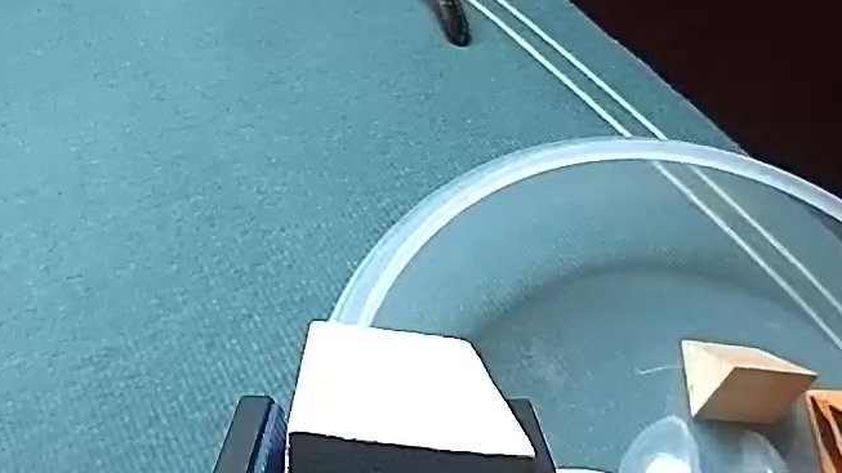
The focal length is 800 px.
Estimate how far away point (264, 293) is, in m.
0.232
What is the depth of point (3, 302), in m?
0.216
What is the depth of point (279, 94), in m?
0.297
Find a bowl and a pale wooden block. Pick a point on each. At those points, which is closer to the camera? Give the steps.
Bowl: pixel (574, 260), depth ≈ 25.1 cm
Pale wooden block: pixel (402, 441), depth ≈ 9.3 cm
Comparison: 9.3 < 25.1
Closer: pale wooden block
